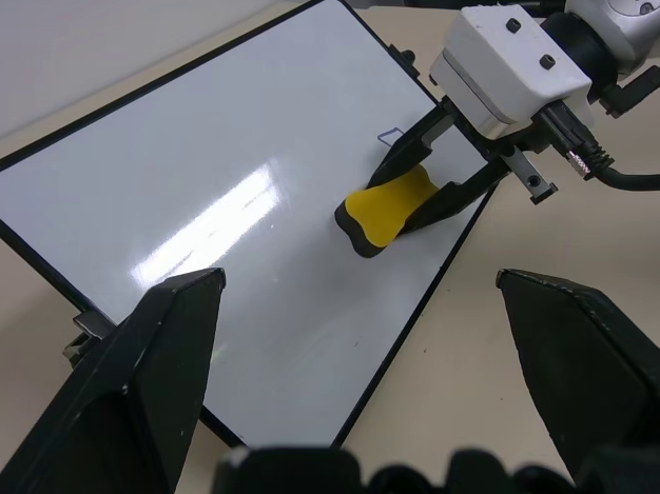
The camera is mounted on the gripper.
> hey which is further back, the surface at column 294, row 297 or the eraser at column 387, row 208
the eraser at column 387, row 208
> How far from the camera would you say the whiteboard at column 202, row 203 is?
21.0 centimeters
> Estimate, in the real 3D scene, the distance from the whiteboard at column 202, row 203 to the eraser at column 387, row 208.
10.7 centimeters
> Is the surface at column 649, row 347 further back in the scene than the surface at column 294, row 223? True or false?
false
